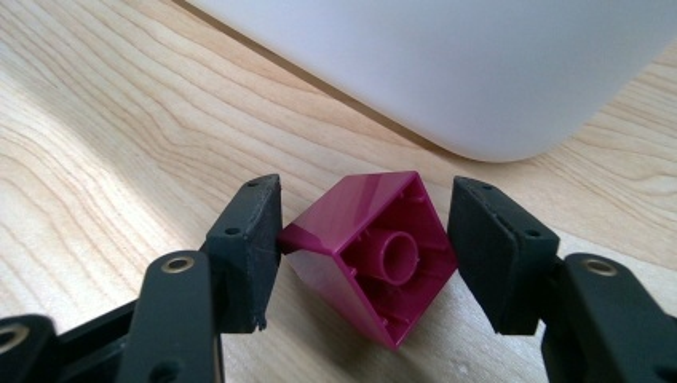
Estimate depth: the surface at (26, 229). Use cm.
roughly 12.1 cm
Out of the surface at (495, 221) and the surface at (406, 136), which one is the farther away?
the surface at (406, 136)
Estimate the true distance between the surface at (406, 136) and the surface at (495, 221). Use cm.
roughly 6.8 cm
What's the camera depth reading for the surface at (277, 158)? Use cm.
roughly 13.3 cm
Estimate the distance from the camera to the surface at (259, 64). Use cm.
roughly 15.7 cm
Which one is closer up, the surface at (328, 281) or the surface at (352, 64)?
the surface at (328, 281)
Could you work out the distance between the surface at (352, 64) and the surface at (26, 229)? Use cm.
roughly 12.7 cm
